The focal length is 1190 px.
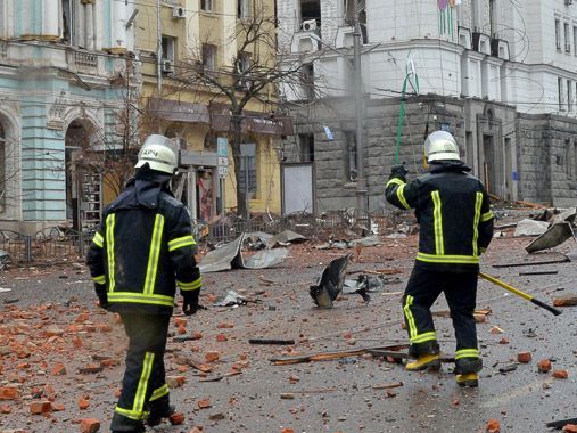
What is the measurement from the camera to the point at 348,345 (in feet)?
38.3

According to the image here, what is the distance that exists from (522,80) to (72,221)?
31703 mm

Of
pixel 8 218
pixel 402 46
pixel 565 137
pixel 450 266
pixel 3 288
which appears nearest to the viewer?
pixel 450 266

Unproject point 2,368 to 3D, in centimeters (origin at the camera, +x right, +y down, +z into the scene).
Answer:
(-266, 141, 1126)

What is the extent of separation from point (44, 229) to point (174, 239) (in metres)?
28.9

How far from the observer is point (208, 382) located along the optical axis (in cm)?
1002

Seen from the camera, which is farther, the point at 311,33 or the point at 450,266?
the point at 311,33

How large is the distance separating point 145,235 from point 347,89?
42.1 m

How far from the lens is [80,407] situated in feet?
29.4

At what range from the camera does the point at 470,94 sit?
189 feet

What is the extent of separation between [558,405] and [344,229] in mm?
27403

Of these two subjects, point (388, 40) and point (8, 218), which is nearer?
point (8, 218)

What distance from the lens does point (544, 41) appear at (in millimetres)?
63595

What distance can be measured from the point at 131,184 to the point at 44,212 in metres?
30.1

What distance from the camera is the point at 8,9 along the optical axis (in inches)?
1437

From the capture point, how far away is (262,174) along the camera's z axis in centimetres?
4757

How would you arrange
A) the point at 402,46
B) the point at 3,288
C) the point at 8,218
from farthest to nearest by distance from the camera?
the point at 402,46, the point at 8,218, the point at 3,288

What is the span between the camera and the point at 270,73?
132 feet

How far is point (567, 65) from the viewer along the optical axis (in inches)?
2648

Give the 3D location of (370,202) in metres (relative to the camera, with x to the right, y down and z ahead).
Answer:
(3.68, -0.65, 53.19)

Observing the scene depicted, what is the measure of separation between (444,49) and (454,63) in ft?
4.22

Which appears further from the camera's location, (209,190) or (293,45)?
(293,45)

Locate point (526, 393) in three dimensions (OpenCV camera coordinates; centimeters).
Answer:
(174, 129, 870)
